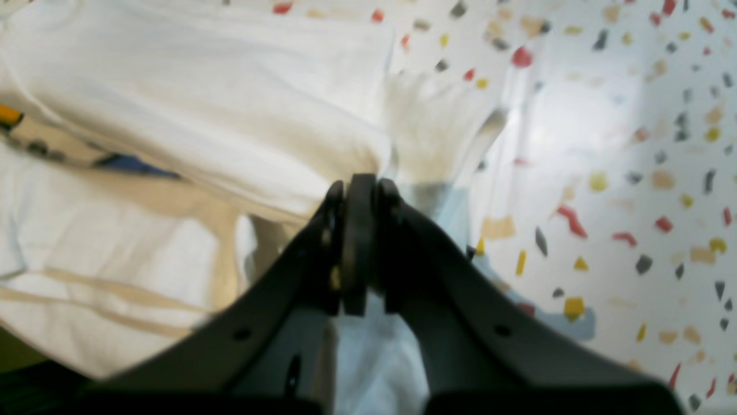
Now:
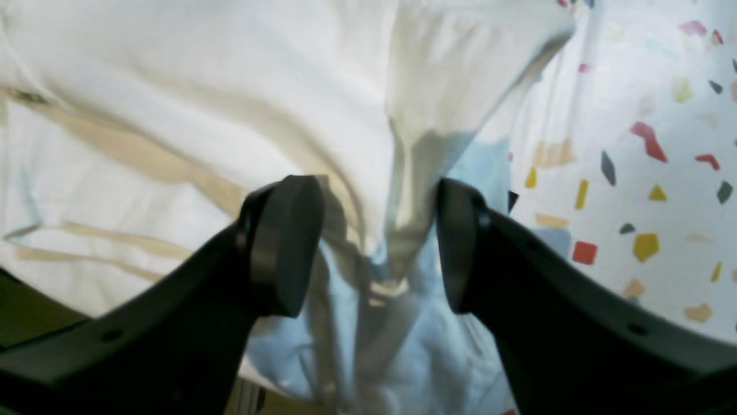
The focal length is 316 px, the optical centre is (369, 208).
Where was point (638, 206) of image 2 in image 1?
[566, 274]
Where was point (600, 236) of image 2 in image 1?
[537, 298]
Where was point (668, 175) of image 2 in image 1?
[589, 249]
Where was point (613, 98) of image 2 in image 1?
[543, 185]
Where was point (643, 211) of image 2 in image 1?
[570, 279]
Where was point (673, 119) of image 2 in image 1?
[591, 203]
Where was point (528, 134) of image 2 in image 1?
[477, 210]
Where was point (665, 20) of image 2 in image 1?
[581, 126]
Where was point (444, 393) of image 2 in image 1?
out of view
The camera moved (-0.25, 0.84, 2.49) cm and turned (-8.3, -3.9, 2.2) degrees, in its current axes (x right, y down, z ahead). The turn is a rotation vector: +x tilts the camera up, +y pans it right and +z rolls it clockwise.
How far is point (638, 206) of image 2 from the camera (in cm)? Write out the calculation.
In image 1: (566, 274)
Lens distortion: small
With the camera's turn undone = (566, 274) rotated by (8.3, 3.9, -2.2) degrees = (595, 221)
Disparity in x = 595 - 638 = -43 px
Pixels from centre = 595 - 369 = 226 px
Depth = (focal length · move right - pixels from centre · move ahead) / disparity = (316 · (-0.25) - 226 · 2.49) / (-43) = (-79 - 562.74) / (-43) = -641.74 / (-43) = 14.9 cm
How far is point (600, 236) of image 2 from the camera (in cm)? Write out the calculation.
In image 1: (537, 298)
Lens distortion: small
With the camera's turn undone = (537, 298) rotated by (8.3, 3.9, -2.2) degrees = (563, 246)
Disparity in x = 563 - 600 = -37 px
Pixels from centre = 563 - 369 = 194 px
Depth = (focal length · move right - pixels from centre · move ahead) / disparity = (316 · (-0.25) - 194 · 2.49) / (-37) = (-79 - 483.06) / (-37) = -562.06 / (-37) = 15.2 cm
